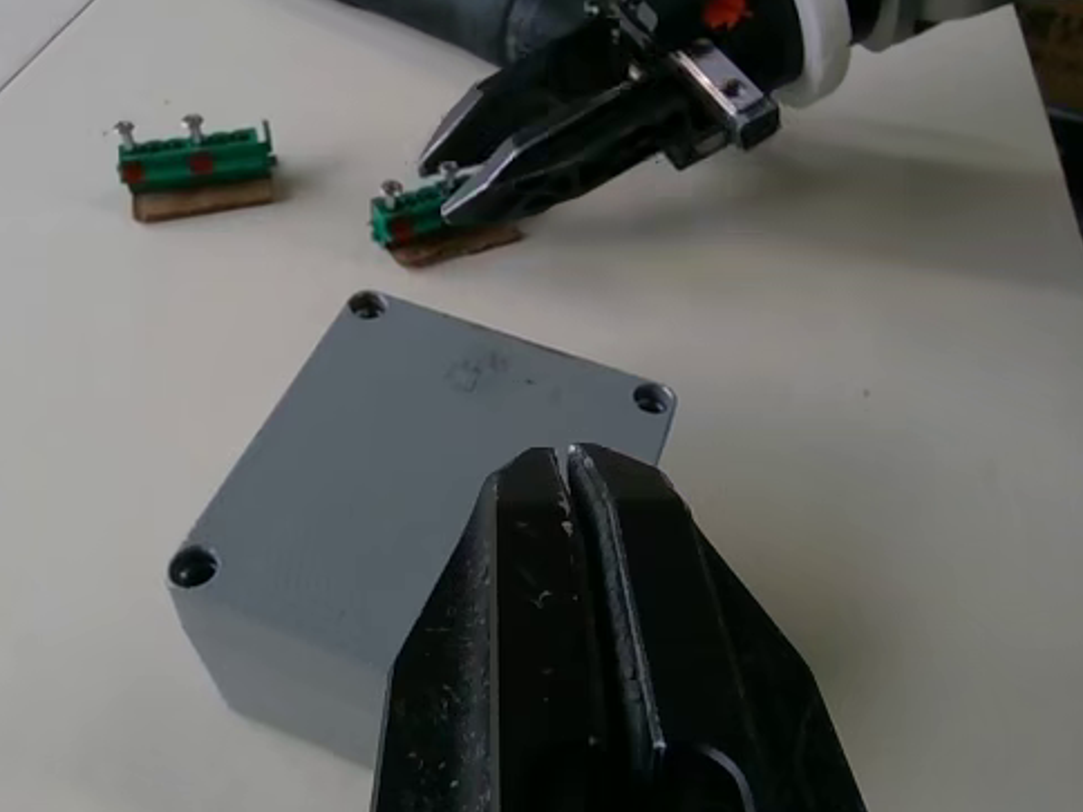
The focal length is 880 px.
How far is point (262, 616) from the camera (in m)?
0.140
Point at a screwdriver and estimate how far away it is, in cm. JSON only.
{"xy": [493, 3], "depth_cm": 30.9}
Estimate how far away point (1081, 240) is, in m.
0.290
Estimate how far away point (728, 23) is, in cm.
23.3
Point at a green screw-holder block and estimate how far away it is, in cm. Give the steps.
Position in the image: (180, 164)
Edges: (120, 172), (271, 149)
Size in the image = √((271 − 120)² + (172 − 149)²) = 153 px
Actual size ≈ 4.7 cm
Distance = focal length × actual size ÷ size in the image = 880 × 4.7 ÷ 153 = 27.0 cm
